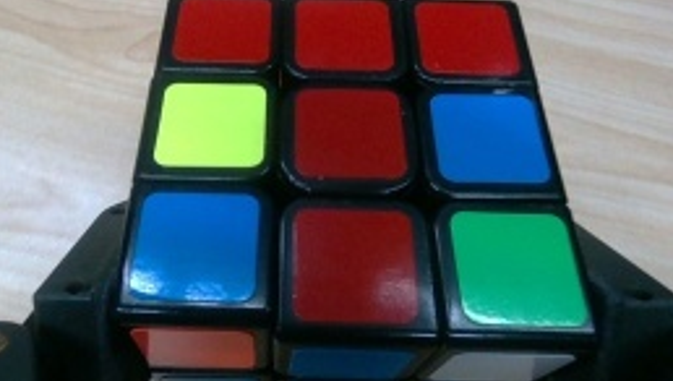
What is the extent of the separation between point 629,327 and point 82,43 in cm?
16.8

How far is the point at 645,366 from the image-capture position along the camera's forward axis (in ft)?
0.232

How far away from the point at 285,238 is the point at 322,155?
0.013 m

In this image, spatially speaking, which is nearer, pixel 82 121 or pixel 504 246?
pixel 504 246

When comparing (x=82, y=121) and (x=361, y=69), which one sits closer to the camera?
(x=361, y=69)

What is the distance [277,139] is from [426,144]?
0.063ft

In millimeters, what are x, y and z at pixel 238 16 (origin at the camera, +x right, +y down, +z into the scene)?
(-15, -26, 85)

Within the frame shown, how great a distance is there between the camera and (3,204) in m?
0.142

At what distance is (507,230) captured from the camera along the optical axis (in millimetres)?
71

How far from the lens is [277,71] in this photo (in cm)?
8.1

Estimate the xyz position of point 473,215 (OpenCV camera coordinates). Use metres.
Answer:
(0.016, 0.003, 0.071)

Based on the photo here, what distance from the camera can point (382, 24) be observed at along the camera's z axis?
86mm

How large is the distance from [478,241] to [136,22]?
0.500ft

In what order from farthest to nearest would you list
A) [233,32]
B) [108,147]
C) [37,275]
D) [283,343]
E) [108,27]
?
[108,27], [108,147], [37,275], [233,32], [283,343]

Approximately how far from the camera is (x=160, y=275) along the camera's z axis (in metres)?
0.063

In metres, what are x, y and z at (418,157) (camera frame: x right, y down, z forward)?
(0.010, -0.004, 0.075)

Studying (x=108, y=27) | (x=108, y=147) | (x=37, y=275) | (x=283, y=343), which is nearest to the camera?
(x=283, y=343)

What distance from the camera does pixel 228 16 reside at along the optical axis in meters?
0.084

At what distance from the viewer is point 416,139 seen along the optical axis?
76mm

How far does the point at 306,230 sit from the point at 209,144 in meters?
0.018

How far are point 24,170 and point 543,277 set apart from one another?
137 millimetres

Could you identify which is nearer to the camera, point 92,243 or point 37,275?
point 92,243

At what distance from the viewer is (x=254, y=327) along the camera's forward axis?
0.205 ft
